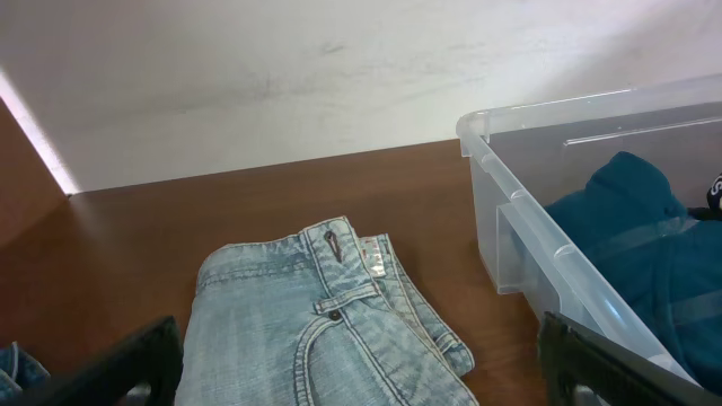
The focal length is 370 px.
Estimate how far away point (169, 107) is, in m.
0.583
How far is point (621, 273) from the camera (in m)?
0.233
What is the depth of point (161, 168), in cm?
63.6
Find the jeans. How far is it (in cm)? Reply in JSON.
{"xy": [327, 327], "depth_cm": 26.7}
